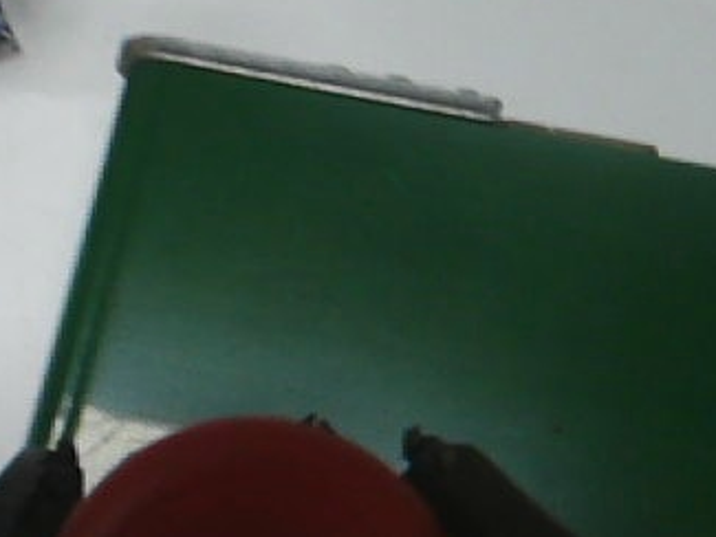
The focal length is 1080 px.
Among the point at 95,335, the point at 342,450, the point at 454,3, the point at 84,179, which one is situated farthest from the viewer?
the point at 454,3

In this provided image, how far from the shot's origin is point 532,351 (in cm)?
21.7

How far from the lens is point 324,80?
0.22 metres

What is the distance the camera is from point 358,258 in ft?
0.71

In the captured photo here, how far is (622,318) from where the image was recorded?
22.0 cm

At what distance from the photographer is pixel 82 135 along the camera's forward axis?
0.29 meters

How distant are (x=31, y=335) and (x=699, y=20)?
201mm

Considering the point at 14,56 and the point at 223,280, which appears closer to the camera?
the point at 223,280

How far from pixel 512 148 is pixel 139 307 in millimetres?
82

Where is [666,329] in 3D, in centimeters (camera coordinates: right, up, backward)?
(6.0, -1.2, -22.1)

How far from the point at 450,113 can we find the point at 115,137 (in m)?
0.07

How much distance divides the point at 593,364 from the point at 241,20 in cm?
14.2

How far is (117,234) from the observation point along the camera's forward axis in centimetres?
21.4

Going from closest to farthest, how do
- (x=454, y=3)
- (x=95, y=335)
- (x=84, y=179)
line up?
(x=95, y=335), (x=84, y=179), (x=454, y=3)

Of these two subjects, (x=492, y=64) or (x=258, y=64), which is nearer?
(x=258, y=64)

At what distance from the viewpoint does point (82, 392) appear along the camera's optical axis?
0.679 feet

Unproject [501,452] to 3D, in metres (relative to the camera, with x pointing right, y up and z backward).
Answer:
(0.027, -0.035, -0.213)

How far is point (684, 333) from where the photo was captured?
22.1cm

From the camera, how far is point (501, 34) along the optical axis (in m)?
0.30

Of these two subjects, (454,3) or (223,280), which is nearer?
(223,280)

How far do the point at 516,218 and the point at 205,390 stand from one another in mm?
71

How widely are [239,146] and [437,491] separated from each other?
0.12 meters

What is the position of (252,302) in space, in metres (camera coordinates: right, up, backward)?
(-0.021, -0.007, -0.213)
